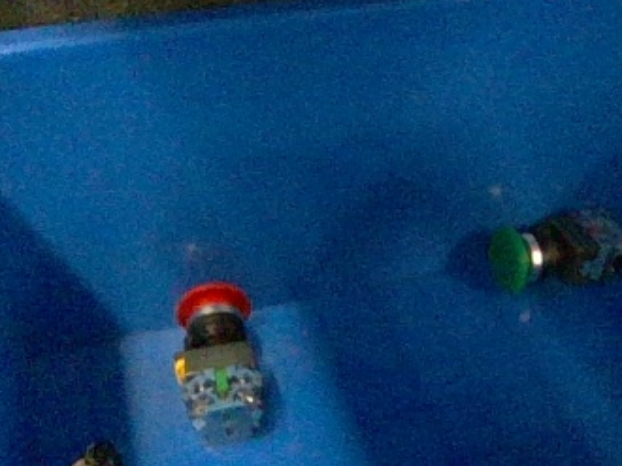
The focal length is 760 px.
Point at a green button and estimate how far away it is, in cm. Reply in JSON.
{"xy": [511, 266], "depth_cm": 41.9}
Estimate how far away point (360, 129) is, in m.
0.360
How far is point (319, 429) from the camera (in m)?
0.365
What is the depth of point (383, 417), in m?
0.371
